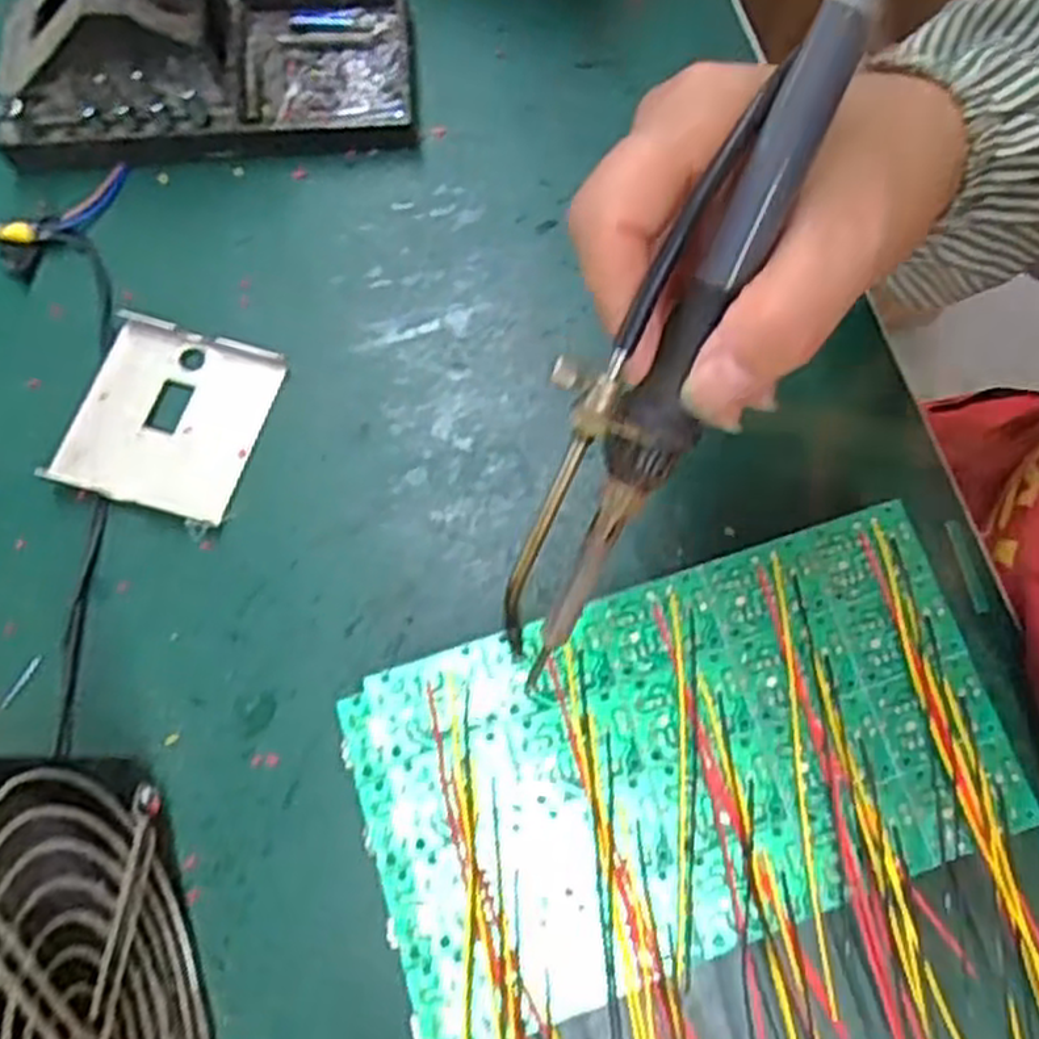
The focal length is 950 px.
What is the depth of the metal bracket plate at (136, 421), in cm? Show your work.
Opposite edges: (199, 335), (126, 505)
Real size ~ 6.9 cm
Size in pixels = sqrt((199 - 126)**2 + (505 - 335)**2) = 185 px
Distance = focal length * real size / size in pixels = 950 * 6.9 / 185 = 35.4 cm
